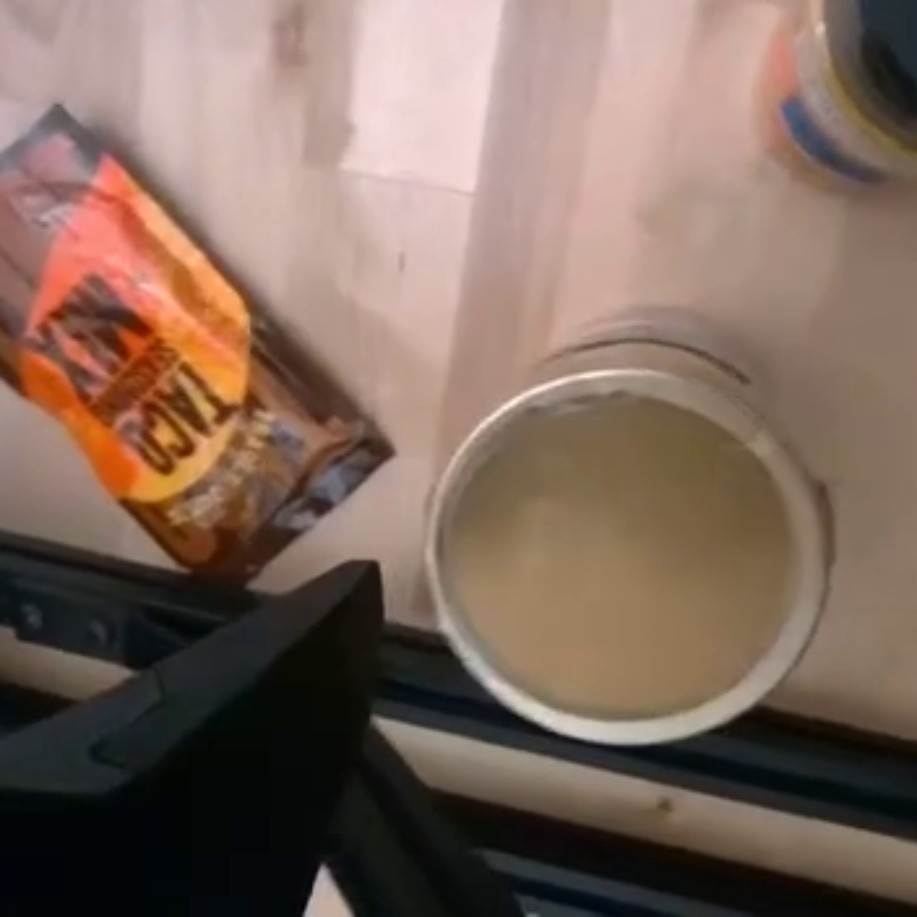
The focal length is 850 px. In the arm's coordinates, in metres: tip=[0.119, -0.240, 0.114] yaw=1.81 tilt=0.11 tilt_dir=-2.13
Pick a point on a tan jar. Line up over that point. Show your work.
Tan jar: pixel (626, 553)
Going straight down, the gripper lands at: (646, 565)
Offset right in the image ~ -0.003 m
Offset up in the image ~ 0.002 m
Image right, in the arm's axes = (cos(yaw), sin(yaw)) = (cos(1.81), sin(1.81)) = (-0.237, 0.972)
Image up, in the arm's axes = (-sin(yaw), cos(yaw)) = (-0.972, -0.237)
Move = offset right * image right + offset up * image up = -0.003 * (-0.237, 0.972) + 0.002 * (-0.972, -0.237) = (-0.001, -0.003) m
Goal = tip + move = (0.119, -0.240) + (-0.001, -0.003) = (0.118, -0.243) m
Distance to move = sqrt((-0.001)**2 + (-0.003)**2) = 0.003 m
Lined up already (within 0.02 m)? 0.003 < 0.02, so yes
